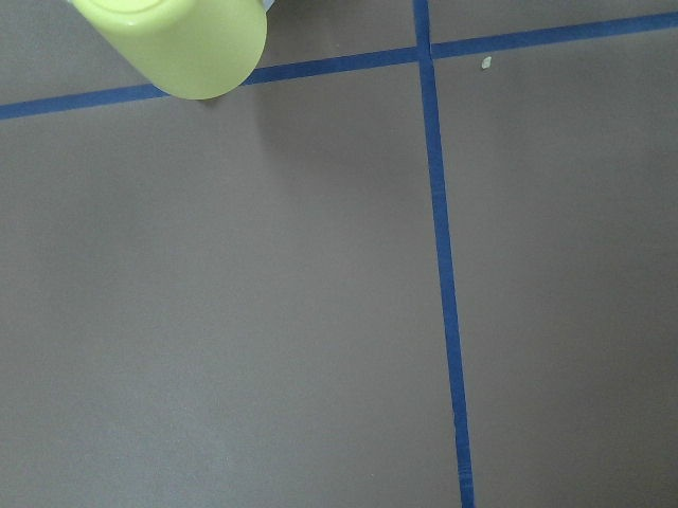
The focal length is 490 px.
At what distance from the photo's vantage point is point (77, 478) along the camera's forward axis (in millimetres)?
377

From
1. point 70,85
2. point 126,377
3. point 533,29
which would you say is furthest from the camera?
point 126,377

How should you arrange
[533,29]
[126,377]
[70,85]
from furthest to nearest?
[126,377] → [70,85] → [533,29]

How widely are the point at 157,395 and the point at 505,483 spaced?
0.264 metres

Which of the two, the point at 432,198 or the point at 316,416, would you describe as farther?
the point at 316,416

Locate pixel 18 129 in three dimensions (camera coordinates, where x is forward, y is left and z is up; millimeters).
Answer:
(347, 227, 90)

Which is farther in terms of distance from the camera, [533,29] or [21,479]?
[21,479]

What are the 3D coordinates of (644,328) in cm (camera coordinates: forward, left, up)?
(33.9, -21.1, -5.0)

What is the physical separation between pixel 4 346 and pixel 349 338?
0.258m

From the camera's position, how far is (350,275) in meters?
0.346

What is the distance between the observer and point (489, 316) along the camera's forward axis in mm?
344

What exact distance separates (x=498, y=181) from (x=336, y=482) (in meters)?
0.246

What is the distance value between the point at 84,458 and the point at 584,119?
0.435 m

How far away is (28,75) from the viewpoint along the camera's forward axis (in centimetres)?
34.2

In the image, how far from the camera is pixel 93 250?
0.354 m

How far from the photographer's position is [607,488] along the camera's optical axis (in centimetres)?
35.5

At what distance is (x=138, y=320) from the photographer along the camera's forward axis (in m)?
0.359

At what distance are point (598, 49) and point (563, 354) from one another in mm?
205

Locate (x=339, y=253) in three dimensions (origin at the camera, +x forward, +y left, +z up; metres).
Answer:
(0.345, 0.000, 0.002)

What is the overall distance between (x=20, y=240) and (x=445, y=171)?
0.307m

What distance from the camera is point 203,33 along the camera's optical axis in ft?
0.674

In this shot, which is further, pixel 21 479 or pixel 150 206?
pixel 21 479

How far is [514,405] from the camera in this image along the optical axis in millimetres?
351
